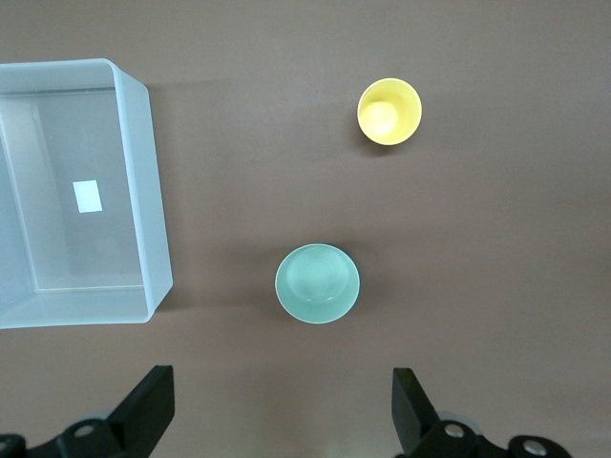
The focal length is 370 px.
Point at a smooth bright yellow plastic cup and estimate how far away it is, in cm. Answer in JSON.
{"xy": [389, 112], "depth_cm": 51.9}
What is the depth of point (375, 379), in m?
0.612
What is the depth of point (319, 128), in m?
0.527
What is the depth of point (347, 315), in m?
0.588
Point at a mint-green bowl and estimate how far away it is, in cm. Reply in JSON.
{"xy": [317, 277], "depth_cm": 57.8}
